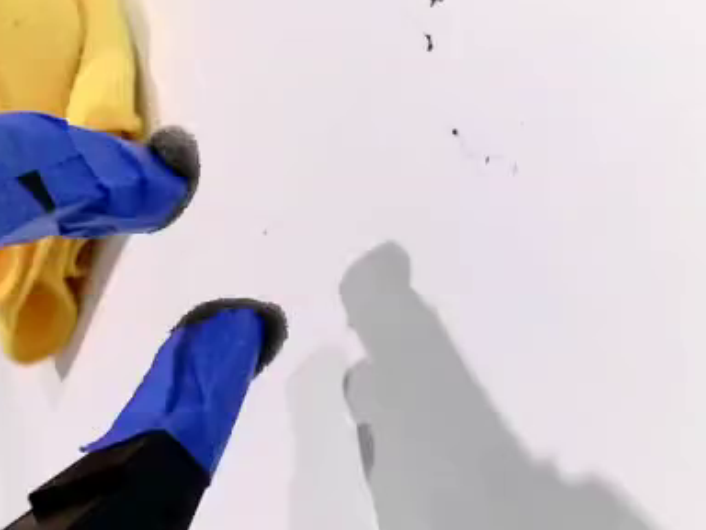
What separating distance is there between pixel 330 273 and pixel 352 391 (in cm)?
2.4

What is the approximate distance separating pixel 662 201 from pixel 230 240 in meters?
0.107

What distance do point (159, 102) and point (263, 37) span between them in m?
0.053

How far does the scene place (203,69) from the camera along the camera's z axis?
0.689ft

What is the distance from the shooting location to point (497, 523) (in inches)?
4.71

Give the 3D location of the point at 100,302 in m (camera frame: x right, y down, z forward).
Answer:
(-0.076, 0.011, 0.248)

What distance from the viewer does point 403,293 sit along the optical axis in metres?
0.142

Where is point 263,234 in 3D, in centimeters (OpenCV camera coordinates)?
(-1.9, -0.7, 17.8)

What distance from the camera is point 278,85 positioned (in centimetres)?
18.1

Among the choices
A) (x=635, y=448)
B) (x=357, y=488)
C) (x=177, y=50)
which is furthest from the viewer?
(x=177, y=50)

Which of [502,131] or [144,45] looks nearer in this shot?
[502,131]

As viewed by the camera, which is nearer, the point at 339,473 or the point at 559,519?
the point at 559,519

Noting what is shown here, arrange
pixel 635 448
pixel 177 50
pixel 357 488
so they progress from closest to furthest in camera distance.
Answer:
pixel 635 448
pixel 357 488
pixel 177 50

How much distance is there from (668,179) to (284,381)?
3.39 inches

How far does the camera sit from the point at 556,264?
11.8 centimetres

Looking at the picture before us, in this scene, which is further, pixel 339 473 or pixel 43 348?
pixel 43 348

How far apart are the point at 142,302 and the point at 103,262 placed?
3.3cm

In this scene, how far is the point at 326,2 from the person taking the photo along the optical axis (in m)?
0.171

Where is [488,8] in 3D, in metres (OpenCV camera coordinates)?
(0.022, -0.042, 0.135)

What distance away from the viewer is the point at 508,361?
12.2 centimetres

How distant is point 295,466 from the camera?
0.158m

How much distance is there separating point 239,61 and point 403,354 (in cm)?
9.1

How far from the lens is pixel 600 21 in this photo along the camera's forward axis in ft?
0.388
